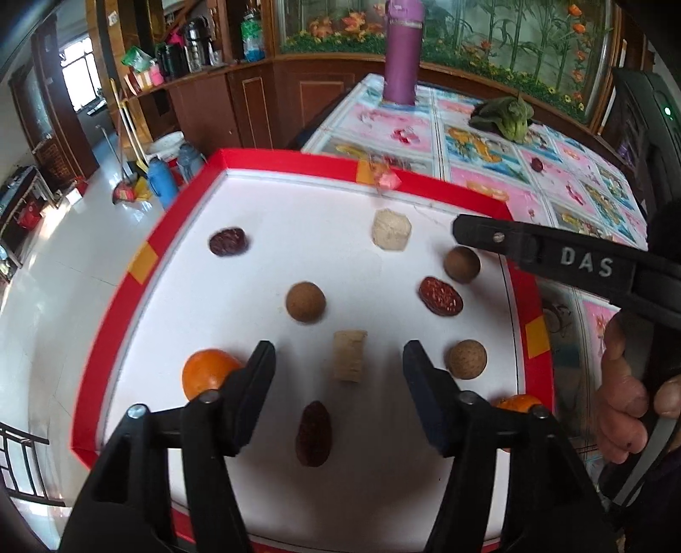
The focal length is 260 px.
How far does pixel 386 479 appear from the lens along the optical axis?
0.100 meters

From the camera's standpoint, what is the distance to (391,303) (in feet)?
0.512

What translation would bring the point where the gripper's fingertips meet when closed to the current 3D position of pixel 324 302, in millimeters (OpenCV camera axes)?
(-7, -23, 10)

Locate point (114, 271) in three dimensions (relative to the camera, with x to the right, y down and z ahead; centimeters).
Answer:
(-126.9, -5.1, 108.7)

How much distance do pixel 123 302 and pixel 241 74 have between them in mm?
1330

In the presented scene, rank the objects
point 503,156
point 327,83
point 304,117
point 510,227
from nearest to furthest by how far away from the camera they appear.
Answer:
1. point 510,227
2. point 503,156
3. point 327,83
4. point 304,117

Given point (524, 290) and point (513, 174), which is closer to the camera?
point (524, 290)

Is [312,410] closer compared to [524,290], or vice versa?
[312,410]

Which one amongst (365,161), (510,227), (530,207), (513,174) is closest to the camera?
(510,227)

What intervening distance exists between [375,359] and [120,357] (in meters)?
0.160

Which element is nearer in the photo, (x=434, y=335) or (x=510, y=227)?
(x=510, y=227)

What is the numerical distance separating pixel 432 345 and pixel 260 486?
12.2cm

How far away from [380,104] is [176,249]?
1.300 feet

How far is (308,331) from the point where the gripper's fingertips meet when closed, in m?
0.021

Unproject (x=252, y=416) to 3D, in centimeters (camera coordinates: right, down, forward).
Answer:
(-2.9, 4.7, 7.8)

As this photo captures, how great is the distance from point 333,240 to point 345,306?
0.051 meters

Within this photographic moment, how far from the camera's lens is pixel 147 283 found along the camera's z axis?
0.468 ft

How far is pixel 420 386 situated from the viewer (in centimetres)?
8.8

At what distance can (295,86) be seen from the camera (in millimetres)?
1041

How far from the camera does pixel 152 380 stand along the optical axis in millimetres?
118

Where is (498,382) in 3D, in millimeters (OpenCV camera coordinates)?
(98, 62, 130)

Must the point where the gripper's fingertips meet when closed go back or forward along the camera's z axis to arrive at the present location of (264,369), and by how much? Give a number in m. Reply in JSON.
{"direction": "back", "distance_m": 0.032}

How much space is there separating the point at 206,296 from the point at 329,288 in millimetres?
78

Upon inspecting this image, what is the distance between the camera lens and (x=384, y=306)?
154mm

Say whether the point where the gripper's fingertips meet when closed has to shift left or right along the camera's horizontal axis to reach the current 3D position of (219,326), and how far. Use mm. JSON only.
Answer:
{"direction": "left", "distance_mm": 68}

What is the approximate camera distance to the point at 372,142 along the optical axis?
28.3cm

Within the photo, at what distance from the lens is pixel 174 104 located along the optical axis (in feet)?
3.303
